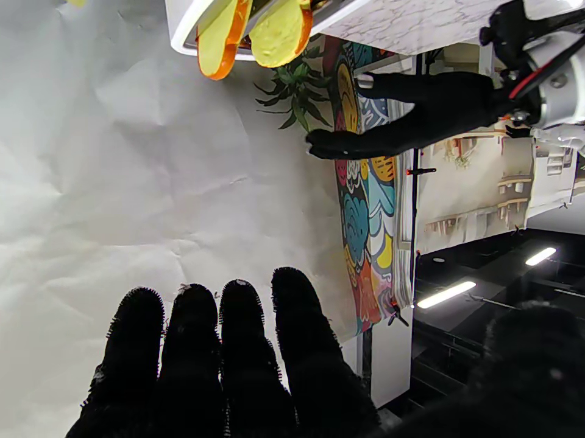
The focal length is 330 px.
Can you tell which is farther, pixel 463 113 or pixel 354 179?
pixel 354 179

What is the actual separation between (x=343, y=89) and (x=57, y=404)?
1.278m

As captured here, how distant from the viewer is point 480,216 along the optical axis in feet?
10.023

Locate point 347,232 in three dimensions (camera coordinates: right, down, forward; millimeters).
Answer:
(200, 50, 1290)

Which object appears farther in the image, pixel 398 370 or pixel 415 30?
pixel 398 370

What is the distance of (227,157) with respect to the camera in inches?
37.68

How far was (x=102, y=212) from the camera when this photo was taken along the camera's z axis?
2.530 ft

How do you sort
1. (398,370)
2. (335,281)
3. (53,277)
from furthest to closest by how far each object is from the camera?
1. (398,370)
2. (335,281)
3. (53,277)

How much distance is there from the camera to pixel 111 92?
0.800 m

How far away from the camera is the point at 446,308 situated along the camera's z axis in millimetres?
4241

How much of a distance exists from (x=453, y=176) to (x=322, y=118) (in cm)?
197.1

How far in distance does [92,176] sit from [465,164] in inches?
113.02

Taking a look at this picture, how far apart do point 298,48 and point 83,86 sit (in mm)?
690

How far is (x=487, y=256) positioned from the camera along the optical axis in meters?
5.208

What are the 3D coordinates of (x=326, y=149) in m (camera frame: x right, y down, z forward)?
(0.037, -0.078, 0.382)

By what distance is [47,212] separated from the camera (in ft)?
2.323

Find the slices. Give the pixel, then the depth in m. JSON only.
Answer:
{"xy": [277, 38], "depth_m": 0.321}

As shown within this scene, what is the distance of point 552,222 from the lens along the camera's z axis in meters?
5.345
